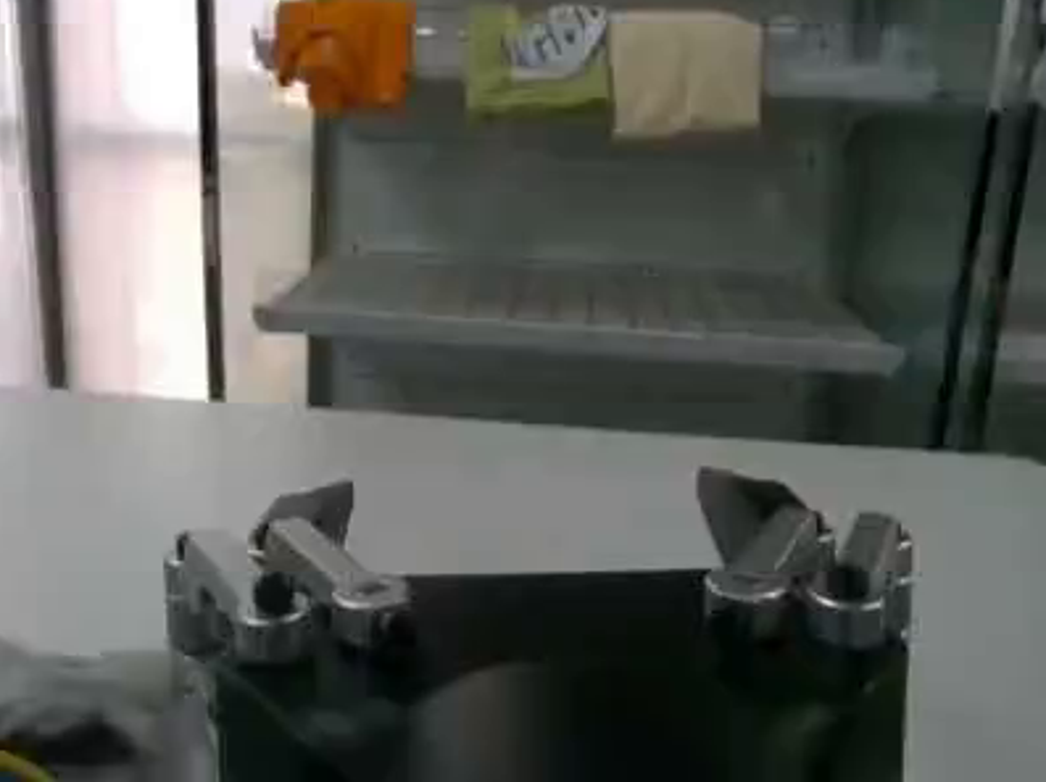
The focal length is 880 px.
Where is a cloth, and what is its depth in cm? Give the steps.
Location: (686, 53)
Edges: (612, 75), (760, 75)
Span in pixels = 760 − 612 = 148 px
Actual span ≈ 18.9 cm
Distance from the camera = focal length × actual span / span in pixels = 880 × 18.9 / 148 = 112.4 cm
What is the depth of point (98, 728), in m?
0.314
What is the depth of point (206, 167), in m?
1.097
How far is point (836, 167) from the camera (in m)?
1.481
